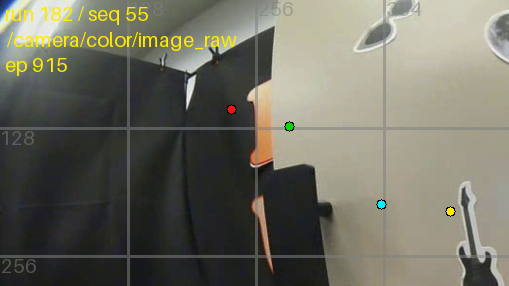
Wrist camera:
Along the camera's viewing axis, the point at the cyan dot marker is 14.0cm out.
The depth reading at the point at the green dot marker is 20.4cm.
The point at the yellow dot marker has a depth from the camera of 11.1cm.
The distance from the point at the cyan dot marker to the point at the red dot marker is 44.1cm.
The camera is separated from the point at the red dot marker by 55.6cm.
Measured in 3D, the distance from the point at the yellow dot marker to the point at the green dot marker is 12.0cm.
